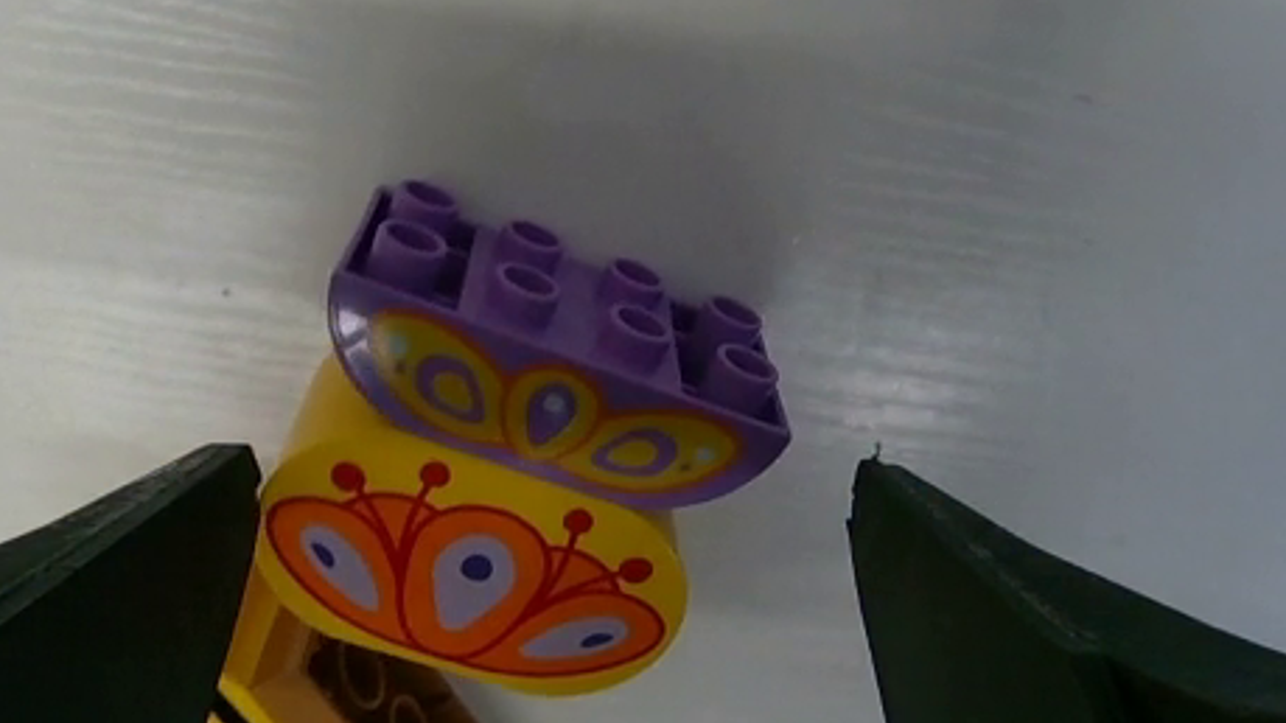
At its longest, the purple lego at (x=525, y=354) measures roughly 0.062 m.
